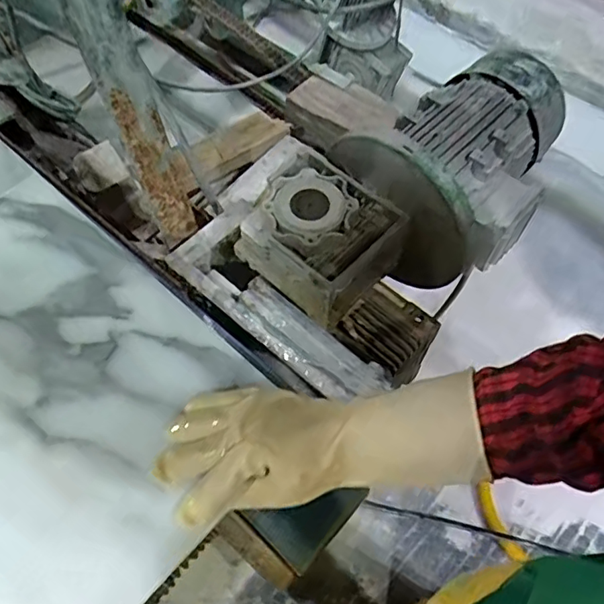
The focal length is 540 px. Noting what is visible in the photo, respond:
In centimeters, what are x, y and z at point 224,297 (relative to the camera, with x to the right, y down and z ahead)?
(-9.0, -0.5, 62.6)

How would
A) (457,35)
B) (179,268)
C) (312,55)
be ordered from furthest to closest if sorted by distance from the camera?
(457,35) → (312,55) → (179,268)

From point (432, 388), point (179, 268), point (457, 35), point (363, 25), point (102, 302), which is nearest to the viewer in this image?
point (432, 388)

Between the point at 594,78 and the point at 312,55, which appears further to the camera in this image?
the point at 594,78

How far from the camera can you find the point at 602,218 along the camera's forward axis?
1.54 meters

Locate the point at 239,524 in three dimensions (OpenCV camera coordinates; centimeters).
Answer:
(-5.8, 20.6, 49.8)

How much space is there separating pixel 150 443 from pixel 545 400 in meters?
0.34

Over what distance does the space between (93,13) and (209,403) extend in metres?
0.34

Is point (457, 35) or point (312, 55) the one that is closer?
point (312, 55)

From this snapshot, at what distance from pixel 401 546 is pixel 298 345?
2.506 ft

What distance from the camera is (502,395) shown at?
38.1cm

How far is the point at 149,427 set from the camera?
1.661 feet

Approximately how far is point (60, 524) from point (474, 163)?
522 mm

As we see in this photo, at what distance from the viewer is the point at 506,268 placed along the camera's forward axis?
1397 millimetres

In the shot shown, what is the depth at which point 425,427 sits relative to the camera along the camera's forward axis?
408 millimetres

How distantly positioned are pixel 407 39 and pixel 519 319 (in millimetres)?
1245

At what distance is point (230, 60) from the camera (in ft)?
5.90

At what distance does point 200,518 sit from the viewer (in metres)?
0.46

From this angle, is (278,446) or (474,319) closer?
(278,446)

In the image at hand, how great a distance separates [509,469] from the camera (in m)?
0.38

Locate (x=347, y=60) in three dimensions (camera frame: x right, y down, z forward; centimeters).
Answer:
(11.7, -61.5, 137.3)

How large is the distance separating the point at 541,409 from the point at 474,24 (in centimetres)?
184.5

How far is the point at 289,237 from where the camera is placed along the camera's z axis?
531 millimetres
